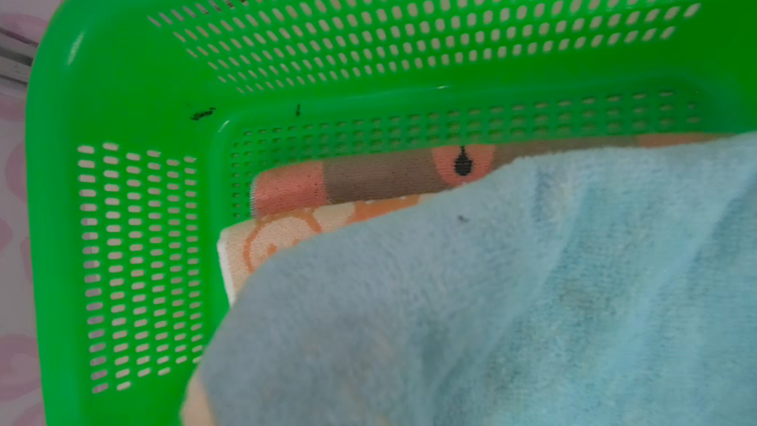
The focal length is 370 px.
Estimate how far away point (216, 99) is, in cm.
23.8
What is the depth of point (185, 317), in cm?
24.9
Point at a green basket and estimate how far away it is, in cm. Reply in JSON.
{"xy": [239, 52], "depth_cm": 19.7}
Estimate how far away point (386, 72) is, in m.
0.208
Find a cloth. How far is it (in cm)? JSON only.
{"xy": [348, 179], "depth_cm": 21.1}
